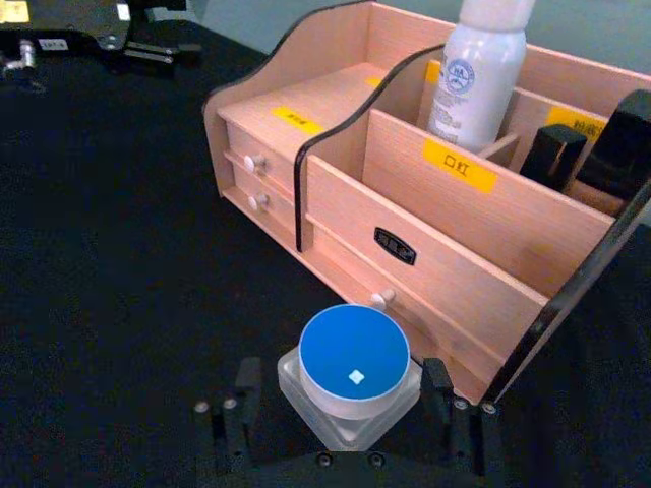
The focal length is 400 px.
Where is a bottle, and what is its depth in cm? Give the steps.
Pixel: (484, 51)
Edge pixels: (443, 55), (516, 80)
Apparent size = sqrt((516 - 443)**2 + (80 - 55)**2) = 77 px
Actual size ~ 4.4 cm
Depth = focal length * actual size / apparent size = 400 * 4.4 / 77 = 22.9 cm
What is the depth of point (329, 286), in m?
0.290
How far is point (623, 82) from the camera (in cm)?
25.1
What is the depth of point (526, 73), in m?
0.292
